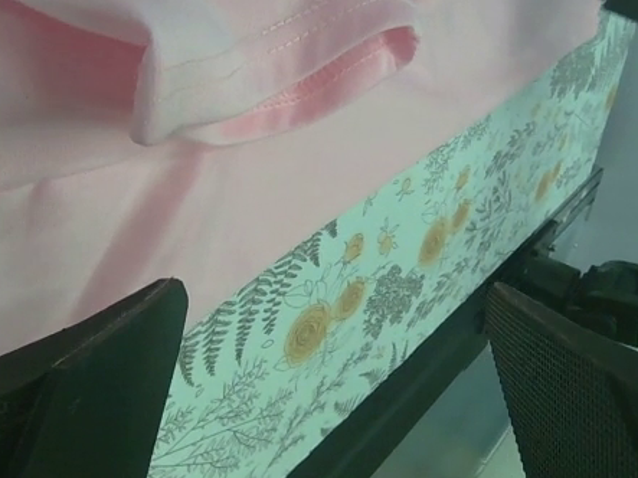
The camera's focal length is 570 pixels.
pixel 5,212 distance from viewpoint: 165mm
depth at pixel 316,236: 300mm
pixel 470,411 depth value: 761mm
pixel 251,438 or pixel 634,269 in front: pixel 251,438
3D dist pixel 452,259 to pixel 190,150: 318mm
